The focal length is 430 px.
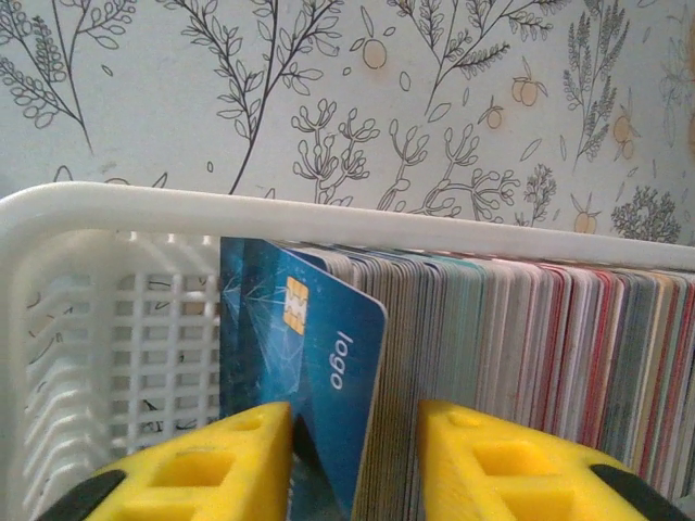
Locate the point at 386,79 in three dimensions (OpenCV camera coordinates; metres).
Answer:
(0.012, -0.060, 0.141)

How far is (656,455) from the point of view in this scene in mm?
146

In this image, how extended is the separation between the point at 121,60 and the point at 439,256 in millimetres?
96

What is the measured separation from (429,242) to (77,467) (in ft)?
0.38

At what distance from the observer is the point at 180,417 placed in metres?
0.13

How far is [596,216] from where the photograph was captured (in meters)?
0.20

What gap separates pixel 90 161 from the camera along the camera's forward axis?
110 millimetres

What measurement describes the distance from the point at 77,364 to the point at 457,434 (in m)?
0.10

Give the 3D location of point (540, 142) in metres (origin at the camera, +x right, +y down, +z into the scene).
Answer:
(0.078, -0.049, 0.174)

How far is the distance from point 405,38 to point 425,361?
4.24 inches

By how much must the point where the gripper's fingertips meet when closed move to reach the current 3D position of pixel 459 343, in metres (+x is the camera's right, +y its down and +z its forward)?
(0.024, -0.016, 0.006)

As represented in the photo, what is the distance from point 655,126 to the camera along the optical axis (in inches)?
8.01

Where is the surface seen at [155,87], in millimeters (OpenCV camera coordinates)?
(-53, -47, 113)

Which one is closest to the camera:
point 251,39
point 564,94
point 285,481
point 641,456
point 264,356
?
point 285,481

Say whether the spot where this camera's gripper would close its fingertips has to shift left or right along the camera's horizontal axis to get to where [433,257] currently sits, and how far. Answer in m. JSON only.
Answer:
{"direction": "right", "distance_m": 0.019}

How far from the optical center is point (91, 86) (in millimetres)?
107

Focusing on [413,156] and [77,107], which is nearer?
[77,107]

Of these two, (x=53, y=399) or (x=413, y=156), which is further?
(x=413, y=156)

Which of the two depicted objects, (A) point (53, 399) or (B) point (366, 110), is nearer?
(A) point (53, 399)

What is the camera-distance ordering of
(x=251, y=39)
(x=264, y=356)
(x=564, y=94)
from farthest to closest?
(x=564, y=94), (x=251, y=39), (x=264, y=356)

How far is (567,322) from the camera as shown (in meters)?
0.11

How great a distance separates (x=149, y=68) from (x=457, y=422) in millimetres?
115

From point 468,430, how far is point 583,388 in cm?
6.6

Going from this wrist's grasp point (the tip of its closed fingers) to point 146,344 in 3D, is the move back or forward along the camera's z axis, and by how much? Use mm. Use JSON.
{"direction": "forward", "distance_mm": 27}

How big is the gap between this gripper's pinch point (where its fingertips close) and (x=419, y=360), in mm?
19

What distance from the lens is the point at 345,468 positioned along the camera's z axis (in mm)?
75

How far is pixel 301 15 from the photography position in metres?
0.13
